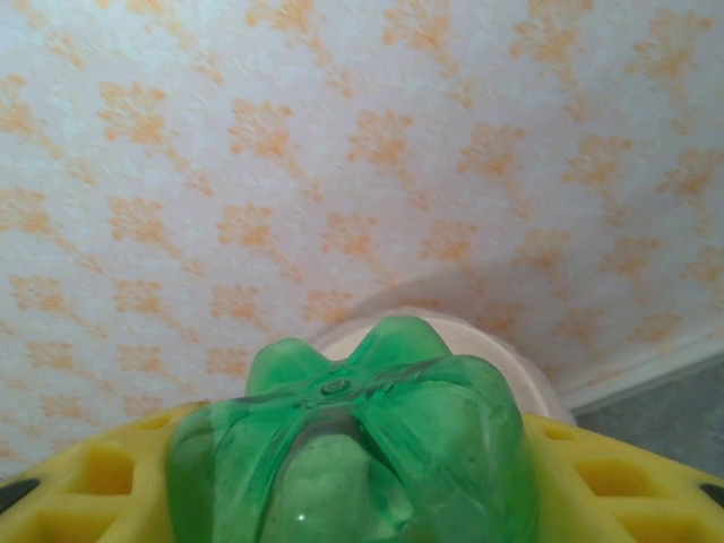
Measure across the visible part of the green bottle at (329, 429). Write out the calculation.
Physical size: about 6.2 cm
Edge pixels: (178, 429), (523, 429)
Size in pixels = 523 - 178 = 345 px
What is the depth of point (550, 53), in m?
0.322
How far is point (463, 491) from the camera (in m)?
0.060
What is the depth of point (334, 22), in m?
0.301
